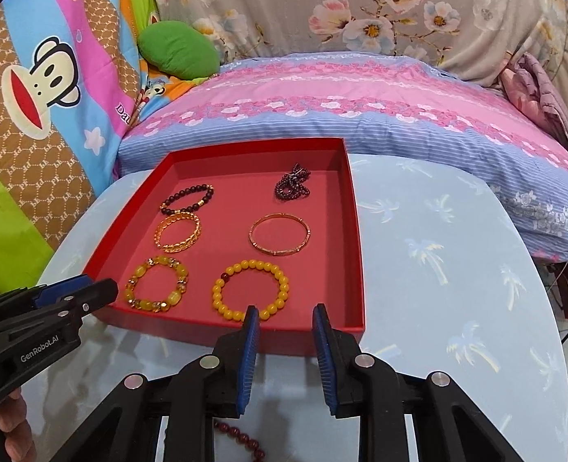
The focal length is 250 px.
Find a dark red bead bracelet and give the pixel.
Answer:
(242,451)

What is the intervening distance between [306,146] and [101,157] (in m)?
0.407

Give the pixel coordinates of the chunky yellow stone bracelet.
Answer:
[157, 283]

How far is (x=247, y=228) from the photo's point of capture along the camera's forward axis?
264 mm

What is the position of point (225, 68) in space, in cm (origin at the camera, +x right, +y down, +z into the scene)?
(-24.1, -68.2, 88.4)

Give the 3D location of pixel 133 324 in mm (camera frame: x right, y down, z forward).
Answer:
(-122, 73, 168)

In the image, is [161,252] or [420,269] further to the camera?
[161,252]

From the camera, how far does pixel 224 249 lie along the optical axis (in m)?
0.246

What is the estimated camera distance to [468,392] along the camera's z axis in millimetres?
118

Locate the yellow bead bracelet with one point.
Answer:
[250,289]

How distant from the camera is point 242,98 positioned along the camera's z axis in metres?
0.515

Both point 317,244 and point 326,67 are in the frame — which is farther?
point 326,67

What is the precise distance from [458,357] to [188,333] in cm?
20.0

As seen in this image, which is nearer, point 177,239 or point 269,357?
point 269,357

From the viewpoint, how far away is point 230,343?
8.9cm

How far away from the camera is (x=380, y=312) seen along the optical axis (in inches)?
7.06

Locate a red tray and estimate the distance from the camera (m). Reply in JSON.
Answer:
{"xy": [355, 238], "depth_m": 0.181}

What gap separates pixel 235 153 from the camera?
32.1 centimetres

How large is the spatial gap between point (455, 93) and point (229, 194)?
753 millimetres

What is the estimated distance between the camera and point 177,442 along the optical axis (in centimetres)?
4.1
